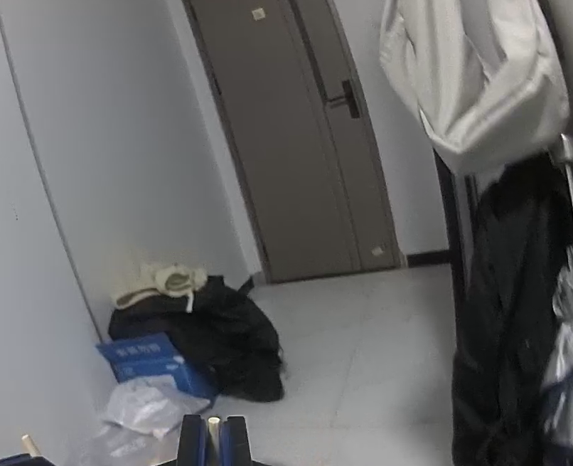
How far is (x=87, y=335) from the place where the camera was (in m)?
1.330

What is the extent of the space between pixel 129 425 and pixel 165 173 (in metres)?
1.217

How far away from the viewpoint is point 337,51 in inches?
91.02

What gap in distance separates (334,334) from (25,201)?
1.343m

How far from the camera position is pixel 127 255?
1636mm

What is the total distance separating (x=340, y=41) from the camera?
229.1 cm

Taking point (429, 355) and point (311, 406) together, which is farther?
point (429, 355)

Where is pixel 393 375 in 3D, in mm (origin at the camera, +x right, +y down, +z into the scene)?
(384, 477, 1441)

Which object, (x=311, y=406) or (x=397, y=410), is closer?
(x=397, y=410)

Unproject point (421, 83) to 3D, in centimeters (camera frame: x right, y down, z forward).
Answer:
(14.4, -16.0, 43.0)

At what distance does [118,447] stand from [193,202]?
4.515 ft

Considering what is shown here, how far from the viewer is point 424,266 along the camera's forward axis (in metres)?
2.462

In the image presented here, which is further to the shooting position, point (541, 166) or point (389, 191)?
point (389, 191)

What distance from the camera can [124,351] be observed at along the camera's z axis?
133.1 centimetres

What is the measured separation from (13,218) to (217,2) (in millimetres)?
1900

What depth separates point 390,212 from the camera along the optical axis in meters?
2.473

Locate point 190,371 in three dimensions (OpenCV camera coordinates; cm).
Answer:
(-30.7, 44.7, 134.7)

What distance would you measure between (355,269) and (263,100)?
1136 millimetres

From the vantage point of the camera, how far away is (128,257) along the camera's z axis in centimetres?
163.2

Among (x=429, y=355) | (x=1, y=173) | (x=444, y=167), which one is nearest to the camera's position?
(x=444, y=167)

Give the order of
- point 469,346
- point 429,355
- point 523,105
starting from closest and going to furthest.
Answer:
point 523,105
point 469,346
point 429,355

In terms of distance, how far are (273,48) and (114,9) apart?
920 mm

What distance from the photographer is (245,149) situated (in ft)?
8.566
